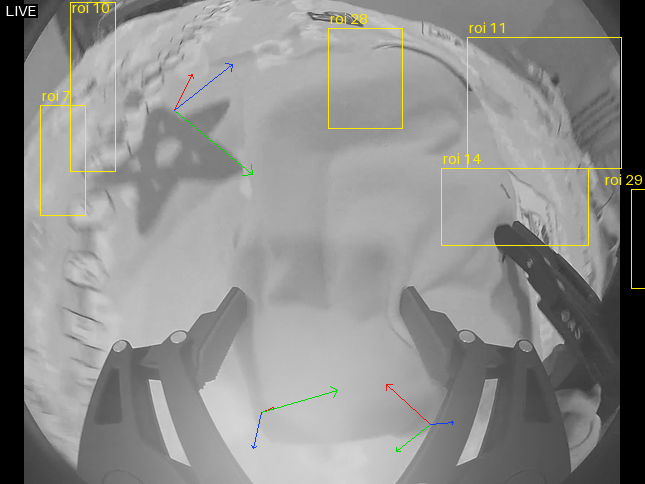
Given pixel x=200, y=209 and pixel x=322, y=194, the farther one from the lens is pixel x=200, y=209.
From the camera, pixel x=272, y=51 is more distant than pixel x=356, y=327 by 11.8 centimetres.
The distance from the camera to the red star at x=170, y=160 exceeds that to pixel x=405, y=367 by 5.5 centimetres.
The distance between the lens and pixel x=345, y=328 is 13.3 centimetres.
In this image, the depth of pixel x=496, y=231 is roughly 13.9 centimetres.
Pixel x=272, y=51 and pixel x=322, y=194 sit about 27.4 centimetres from each other.
